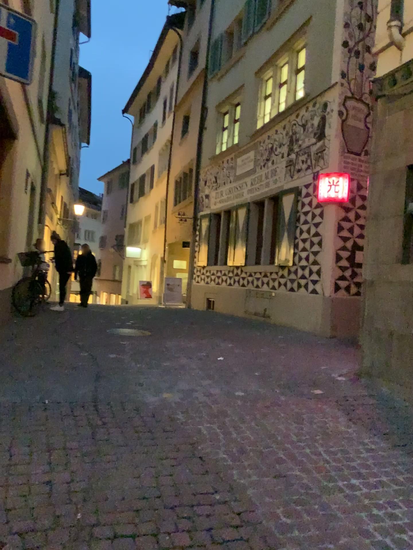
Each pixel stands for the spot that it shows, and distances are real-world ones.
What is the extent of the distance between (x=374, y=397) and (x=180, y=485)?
9.21 ft

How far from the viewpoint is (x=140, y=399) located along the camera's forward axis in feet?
12.9

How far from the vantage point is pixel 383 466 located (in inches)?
122

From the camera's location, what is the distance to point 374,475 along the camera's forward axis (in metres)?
2.96

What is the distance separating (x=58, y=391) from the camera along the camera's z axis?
12.7ft

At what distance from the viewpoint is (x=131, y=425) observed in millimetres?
3354

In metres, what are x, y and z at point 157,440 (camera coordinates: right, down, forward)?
(-0.34, 1.19, 3.17)

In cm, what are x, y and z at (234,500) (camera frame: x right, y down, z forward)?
(16, 128, 252)

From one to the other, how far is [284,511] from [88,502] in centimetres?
104

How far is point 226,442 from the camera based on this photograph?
10.7 feet

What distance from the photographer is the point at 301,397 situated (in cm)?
450

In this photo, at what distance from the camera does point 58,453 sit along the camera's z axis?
9.12 ft

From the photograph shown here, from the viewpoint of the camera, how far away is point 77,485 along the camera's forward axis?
2.45 meters

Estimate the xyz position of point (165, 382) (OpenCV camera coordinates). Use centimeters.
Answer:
(-40, 114, 457)
